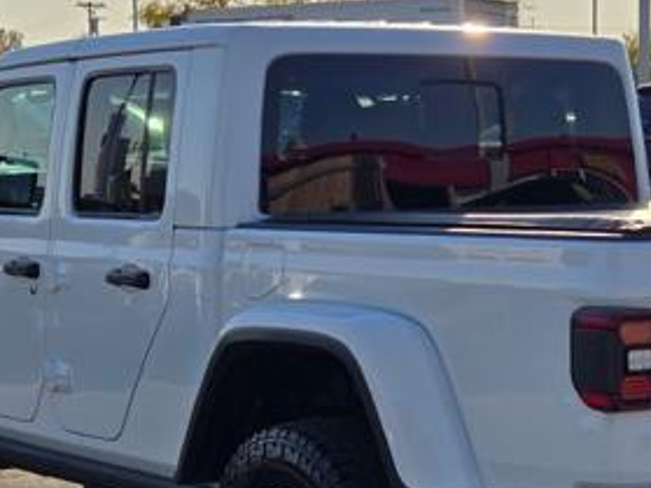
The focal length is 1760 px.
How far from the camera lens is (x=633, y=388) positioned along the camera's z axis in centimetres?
383

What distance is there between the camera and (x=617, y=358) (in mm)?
3809

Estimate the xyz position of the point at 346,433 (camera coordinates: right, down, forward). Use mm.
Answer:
(54, 487, 4525)

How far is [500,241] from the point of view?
161 inches

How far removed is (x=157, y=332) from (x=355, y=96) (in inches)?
37.0

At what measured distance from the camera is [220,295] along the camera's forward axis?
4961mm

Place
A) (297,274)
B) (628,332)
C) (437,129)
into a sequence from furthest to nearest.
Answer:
(437,129) > (297,274) > (628,332)

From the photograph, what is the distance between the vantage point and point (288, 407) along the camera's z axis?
503 centimetres

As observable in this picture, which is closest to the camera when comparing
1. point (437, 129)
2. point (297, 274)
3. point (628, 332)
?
point (628, 332)

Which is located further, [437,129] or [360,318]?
[437,129]

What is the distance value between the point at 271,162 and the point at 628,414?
5.43 feet

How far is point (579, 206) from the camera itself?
5710 mm

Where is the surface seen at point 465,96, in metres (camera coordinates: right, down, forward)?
(0.45, -0.47, 5.61)

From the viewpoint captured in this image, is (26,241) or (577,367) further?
(26,241)

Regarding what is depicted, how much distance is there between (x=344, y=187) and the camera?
17.4 ft

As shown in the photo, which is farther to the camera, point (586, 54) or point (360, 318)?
point (586, 54)

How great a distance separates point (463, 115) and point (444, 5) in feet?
26.6

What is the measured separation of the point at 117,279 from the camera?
5.33m

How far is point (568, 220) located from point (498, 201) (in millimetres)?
1277

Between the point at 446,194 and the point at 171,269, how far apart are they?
0.92 metres

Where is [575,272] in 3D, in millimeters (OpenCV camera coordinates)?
(555, 62, 3890)

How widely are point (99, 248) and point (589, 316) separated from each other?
2.07 m

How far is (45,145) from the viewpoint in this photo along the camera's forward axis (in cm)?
590
